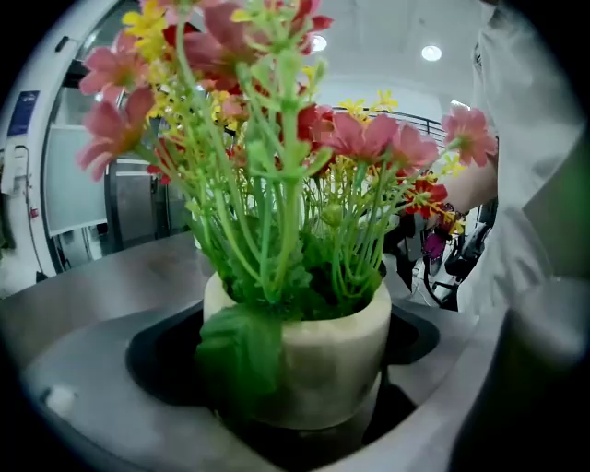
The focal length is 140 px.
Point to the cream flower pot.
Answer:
[313, 360]

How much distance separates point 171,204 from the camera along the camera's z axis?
6.124ft
